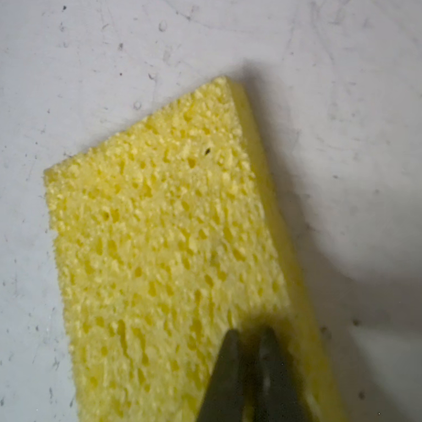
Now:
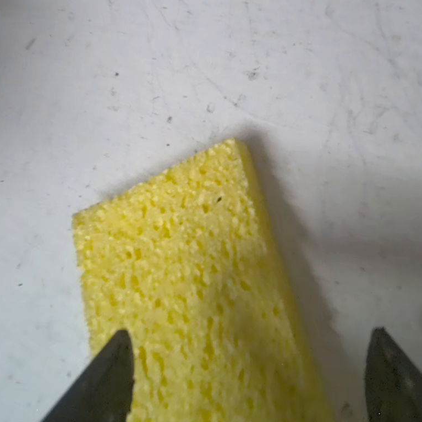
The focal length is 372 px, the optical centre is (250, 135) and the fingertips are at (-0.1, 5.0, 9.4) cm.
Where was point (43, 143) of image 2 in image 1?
out of view
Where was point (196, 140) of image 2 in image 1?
[149, 63]
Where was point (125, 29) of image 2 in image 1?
out of view
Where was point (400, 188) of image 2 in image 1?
[373, 80]
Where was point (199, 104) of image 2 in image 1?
[150, 25]
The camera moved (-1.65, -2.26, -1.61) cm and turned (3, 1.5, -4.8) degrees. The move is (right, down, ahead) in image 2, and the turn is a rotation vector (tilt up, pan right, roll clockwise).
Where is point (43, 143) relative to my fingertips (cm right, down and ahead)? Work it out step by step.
Match in image 1: out of view, so can't triangulate
Depth ≈ 18.5 cm
Right of the camera = (x - centre x) × depth / focal length = (43 - 250) × 18.5 / 372 = -10.3 cm
Down from the camera = (y - centre y) × depth / focal length = (143 - 135) × 18.5 / 372 = 0.4 cm
From the fingertips = (right, down, depth) - fingertips = (-10.3, 0.4, 18.5) - (-0.1, 5.0, 9.4) = (-10.2, -4.6, 9.1) cm
Between the fingers? no
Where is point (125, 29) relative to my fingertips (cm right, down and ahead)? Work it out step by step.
Match in image 1: out of view, so can't triangulate
Depth ≈ 18.1 cm
Right of the camera ≈ -6.1 cm
Down from the camera ≈ -4.8 cm
From the fingertips = (right, down, depth) - fingertips = (-6.1, -4.8, 18.1) - (-0.1, 5.0, 9.4) = (-6.0, -9.8, 8.7) cm
Between the fingers? no
